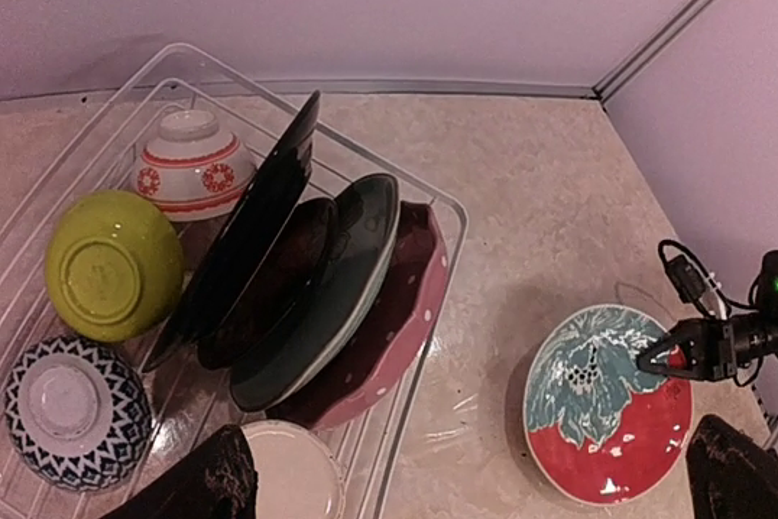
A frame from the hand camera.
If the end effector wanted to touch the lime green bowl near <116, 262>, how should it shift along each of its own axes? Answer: Shift 22.6 centimeters left, 7.1 centimeters down and 17.2 centimeters forward.
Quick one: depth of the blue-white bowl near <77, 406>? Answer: Approximately 23.8 centimeters.
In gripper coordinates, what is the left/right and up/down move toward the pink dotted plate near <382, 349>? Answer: Move 4.5 centimeters left and 10.8 centimeters down.
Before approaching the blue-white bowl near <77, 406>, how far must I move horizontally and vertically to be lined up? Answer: Go 24.2 centimeters left and 13.3 centimeters down.
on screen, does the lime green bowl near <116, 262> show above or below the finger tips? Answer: The lime green bowl near <116, 262> appears above the finger tips in the 2D image.
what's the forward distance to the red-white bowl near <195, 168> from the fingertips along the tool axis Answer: Around 25.5 centimeters forward.
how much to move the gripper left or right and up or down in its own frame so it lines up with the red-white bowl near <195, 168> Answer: To center the red-white bowl near <195, 168> on the tool axis, the gripper moves 19.5 centimeters left and 4.0 centimeters down.
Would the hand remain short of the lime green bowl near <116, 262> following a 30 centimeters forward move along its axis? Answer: No
